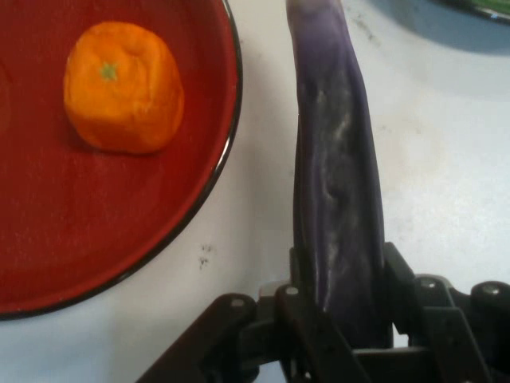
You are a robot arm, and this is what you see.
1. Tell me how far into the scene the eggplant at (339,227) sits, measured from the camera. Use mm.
about 163 mm
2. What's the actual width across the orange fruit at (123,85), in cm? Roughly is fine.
about 6 cm
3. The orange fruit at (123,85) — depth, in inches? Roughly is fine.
about 9 in
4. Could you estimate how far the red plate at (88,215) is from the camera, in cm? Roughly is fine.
about 26 cm
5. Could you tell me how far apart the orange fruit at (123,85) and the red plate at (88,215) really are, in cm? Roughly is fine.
about 8 cm
